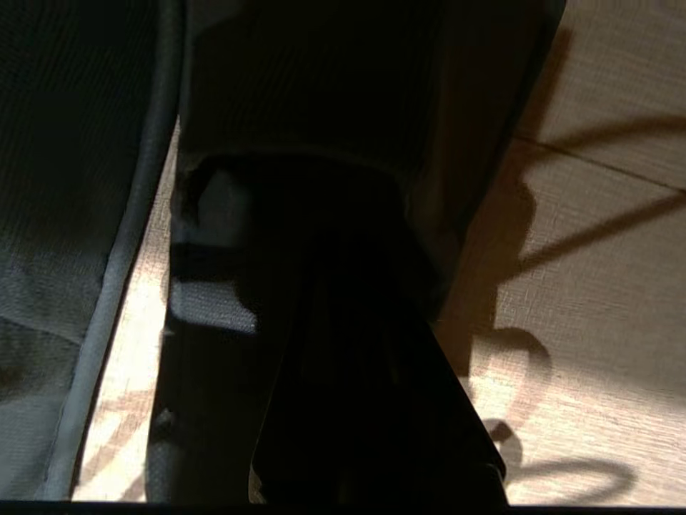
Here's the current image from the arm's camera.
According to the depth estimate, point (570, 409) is 17.5 centimeters from the camera.
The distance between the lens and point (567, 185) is 15.6 centimeters.
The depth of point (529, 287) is 16.5 centimeters.
